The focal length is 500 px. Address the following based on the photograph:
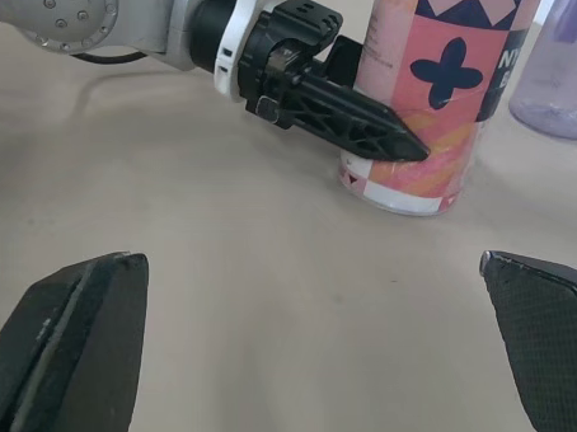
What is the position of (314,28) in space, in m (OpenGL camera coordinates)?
(0.013, 0.092, -0.245)

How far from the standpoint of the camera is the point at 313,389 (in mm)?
165

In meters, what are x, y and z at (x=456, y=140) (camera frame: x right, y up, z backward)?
(0.079, 0.036, -0.237)

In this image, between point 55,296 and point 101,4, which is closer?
point 55,296

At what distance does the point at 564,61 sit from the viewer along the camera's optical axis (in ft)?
1.152

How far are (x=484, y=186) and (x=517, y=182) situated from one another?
0.026 m

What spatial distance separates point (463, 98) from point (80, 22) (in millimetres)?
188

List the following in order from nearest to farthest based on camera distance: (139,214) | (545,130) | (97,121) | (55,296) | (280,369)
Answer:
(55,296) < (280,369) < (139,214) < (97,121) < (545,130)

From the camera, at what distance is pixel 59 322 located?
0.064 meters

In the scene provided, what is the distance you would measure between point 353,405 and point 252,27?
179 mm

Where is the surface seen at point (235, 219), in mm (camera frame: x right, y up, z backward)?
(-25, -1, -232)

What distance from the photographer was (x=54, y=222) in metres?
0.212

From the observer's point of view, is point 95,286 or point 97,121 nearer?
point 95,286

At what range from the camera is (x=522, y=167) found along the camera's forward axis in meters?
0.320

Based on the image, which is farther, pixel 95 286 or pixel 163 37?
pixel 163 37

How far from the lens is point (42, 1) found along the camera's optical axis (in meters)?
0.234

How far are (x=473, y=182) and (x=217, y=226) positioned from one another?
156mm

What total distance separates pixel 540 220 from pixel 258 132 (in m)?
0.165

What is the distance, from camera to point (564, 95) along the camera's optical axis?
0.357m

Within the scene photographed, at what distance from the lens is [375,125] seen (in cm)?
23.0

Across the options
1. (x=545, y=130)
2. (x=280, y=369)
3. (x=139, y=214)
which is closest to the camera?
(x=280, y=369)

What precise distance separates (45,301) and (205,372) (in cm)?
10.4

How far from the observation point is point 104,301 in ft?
0.231
